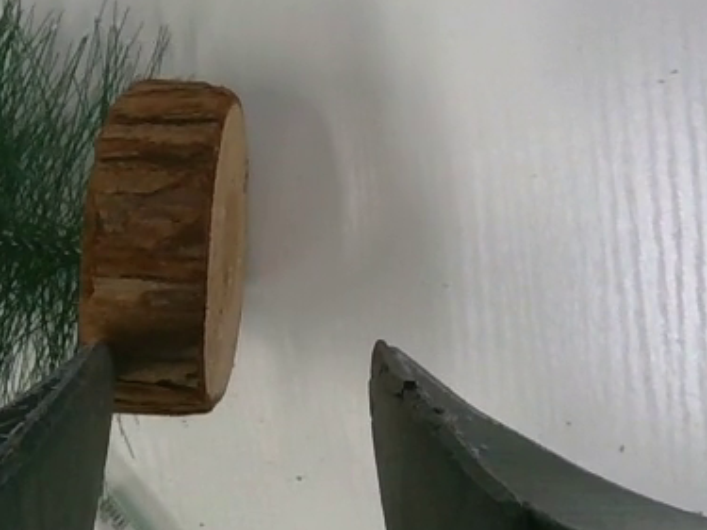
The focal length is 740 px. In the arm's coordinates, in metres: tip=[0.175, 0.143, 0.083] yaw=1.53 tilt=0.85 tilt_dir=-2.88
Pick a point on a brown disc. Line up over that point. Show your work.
Brown disc: pixel (161, 268)
Going straight down, the gripper lands at: (324, 311)
Gap right in the image ≈ -0.014 m
Gap up in the image ≈ 0.019 m
Image right, in the arm's axes = (cos(yaw), sin(yaw)) = (cos(1.53), sin(1.53)) = (0.041, 0.999)
Image up, in the arm's axes = (-sin(yaw), cos(yaw)) = (-0.999, 0.041)
Move = gap right · image right + gap up · image up = -0.014 · (0.041, 0.999) + 0.019 · (-0.999, 0.041) = (-0.020, -0.013) m
Target = tip + move = (0.175, 0.143) + (-0.020, -0.013) = (0.155, 0.130) m
Distance to move = √((-0.020)² + (-0.013)²) = 0.024 m
Lined up before the move (within 0.02 m)? 0.024 ≥ 0.02, so no
